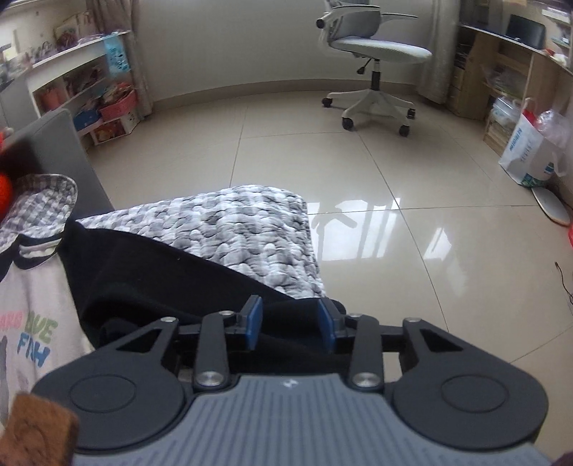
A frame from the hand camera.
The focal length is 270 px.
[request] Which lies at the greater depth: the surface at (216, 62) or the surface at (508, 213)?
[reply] The surface at (216, 62)
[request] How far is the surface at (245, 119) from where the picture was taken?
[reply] Approximately 1.42 metres
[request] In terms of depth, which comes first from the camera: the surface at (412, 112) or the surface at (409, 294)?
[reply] The surface at (409, 294)
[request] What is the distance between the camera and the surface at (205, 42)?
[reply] Approximately 1.41 metres
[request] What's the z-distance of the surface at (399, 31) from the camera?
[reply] Approximately 1.29 metres
